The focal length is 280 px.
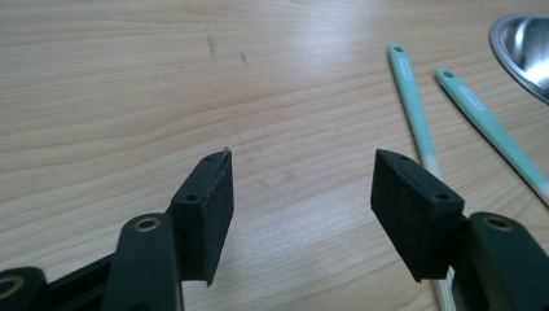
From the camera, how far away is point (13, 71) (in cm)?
17.7

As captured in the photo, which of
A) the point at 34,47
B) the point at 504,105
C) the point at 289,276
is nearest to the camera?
the point at 289,276

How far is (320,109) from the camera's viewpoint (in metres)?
0.191

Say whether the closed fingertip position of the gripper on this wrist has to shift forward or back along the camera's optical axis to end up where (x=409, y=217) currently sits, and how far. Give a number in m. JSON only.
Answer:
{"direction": "back", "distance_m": 0.035}

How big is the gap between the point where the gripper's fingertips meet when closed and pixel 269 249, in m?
0.049

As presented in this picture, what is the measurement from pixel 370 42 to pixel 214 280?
0.709ft

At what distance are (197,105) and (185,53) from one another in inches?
1.95

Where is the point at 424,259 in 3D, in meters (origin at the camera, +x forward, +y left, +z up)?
(0.072, -0.039, -0.027)

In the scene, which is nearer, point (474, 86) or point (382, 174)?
point (382, 174)

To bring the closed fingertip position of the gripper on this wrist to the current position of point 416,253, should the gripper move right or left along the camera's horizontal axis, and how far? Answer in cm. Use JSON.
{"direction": "right", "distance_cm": 2.8}

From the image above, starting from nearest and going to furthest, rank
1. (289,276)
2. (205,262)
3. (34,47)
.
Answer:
(205,262) → (289,276) → (34,47)

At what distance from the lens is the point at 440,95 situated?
0.699 feet

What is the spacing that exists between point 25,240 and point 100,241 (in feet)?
0.108

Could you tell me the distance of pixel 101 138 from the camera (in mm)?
161

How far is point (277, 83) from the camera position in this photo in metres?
0.199

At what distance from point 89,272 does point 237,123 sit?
126 mm

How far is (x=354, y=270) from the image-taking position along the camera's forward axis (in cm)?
14.0

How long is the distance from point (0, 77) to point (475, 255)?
0.252 meters

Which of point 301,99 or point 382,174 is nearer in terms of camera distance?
point 382,174

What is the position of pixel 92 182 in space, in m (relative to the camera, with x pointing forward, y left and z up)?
(0.147, 0.096, -0.014)

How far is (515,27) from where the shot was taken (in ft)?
0.871

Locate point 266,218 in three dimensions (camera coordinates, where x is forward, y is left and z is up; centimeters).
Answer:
(14.8, 0.5, -3.3)

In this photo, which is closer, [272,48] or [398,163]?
[398,163]

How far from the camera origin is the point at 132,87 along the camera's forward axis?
0.182 m

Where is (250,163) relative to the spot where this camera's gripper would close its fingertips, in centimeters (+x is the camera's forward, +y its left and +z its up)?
(5.0, 2.4, 0.3)

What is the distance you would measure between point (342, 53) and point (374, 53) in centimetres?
2.8

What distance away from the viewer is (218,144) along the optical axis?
0.168m
